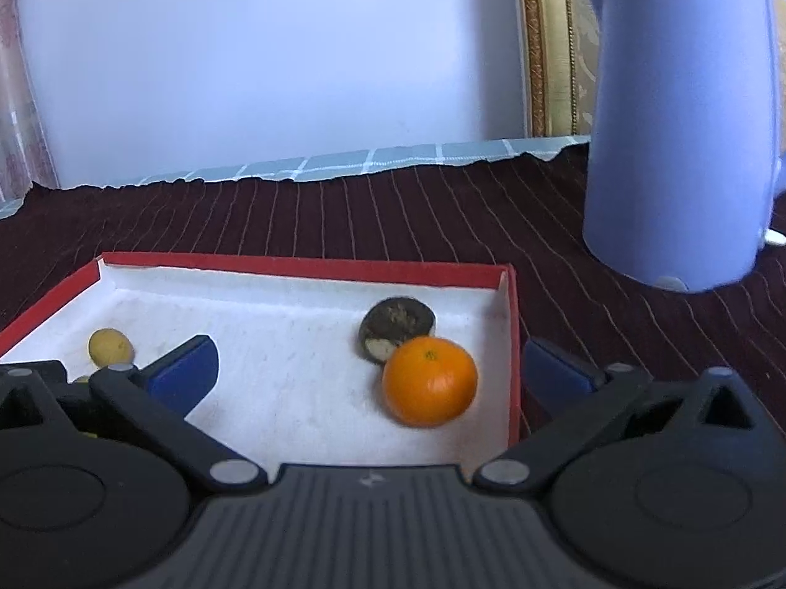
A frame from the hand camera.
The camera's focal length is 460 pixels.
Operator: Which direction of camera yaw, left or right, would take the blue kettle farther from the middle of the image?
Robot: left
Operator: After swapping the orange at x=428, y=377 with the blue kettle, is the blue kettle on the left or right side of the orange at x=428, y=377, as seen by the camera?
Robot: left
